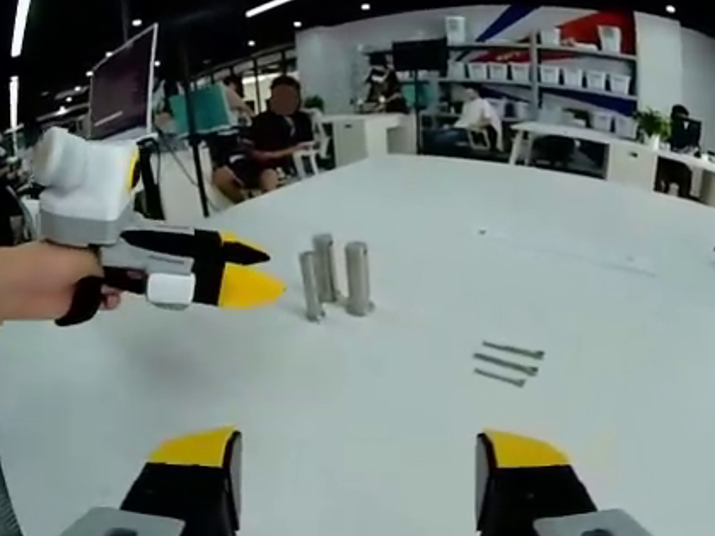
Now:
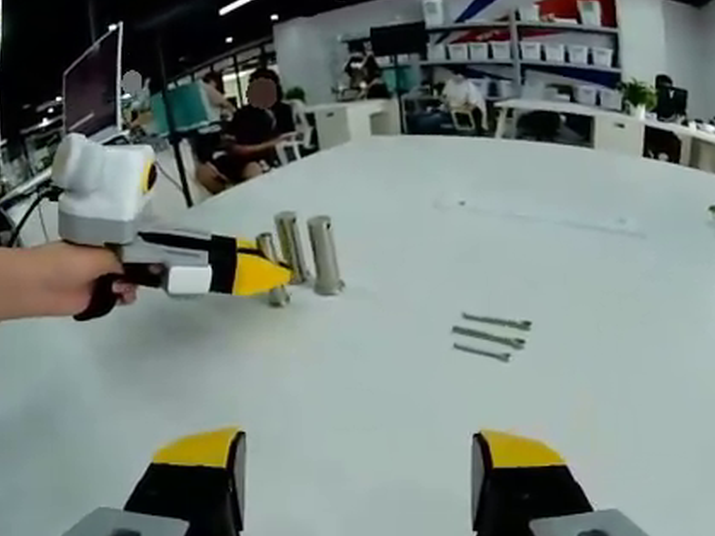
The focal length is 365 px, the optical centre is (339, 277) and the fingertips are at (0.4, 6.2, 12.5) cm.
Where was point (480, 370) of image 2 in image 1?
[496, 393]
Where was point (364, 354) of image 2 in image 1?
[391, 373]
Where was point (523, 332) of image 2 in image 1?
[536, 360]
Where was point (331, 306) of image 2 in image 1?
[360, 326]
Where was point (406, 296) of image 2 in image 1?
[430, 321]
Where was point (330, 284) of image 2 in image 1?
[360, 304]
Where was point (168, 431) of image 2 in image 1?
[172, 431]
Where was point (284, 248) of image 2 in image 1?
[320, 268]
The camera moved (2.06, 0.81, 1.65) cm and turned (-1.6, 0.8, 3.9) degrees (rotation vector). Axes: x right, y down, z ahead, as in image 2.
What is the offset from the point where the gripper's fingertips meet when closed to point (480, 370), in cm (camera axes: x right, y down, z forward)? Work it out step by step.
Match in image 1: (496, 393)
Lens distortion: too large to triangulate
Depth ≈ 21.0 cm
Right of the camera ≈ 8.8 cm
Down from the camera ≈ 5.8 cm
From the fingertips = (right, down, depth) - fingertips = (8.8, 5.8, 21.0) - (0.4, 6.2, 12.5) = (8.4, -0.4, 8.5) cm
If I closed now, would that point be between the fingertips? no
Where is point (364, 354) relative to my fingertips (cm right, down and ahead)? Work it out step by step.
Match in image 1: (391, 373)
Lens distortion: small
With the camera's turn undone = (391, 373) rotated by (1.6, -0.8, -3.9) degrees = (391, 358)
Disparity in x = 391 - 364 = 27 px
Pixels from centre = 391 - 339 = 52 px
Depth = (focal length · move right - pixels from centre · move ahead) / disparity = (365 · 2.06 - 52 · 1.65) / 27 = (751.9 - 85.8) / 27 = 666.1 / 27 = 24.7 cm
Right of the camera = (x - centre x) · depth / focal length = (364 - 339) · 24.7 / 365 = 1.7 cm
Down from the camera = (y - centre y) · depth / focal length = (354 - 277) · 24.7 / 365 = 5.2 cm
From the fingertips = (right, down, depth) - fingertips = (1.7, 5.2, 24.7) - (0.4, 6.2, 12.5) = (1.3, -1.0, 12.2) cm
If I closed now, would that point be between the fingertips? no
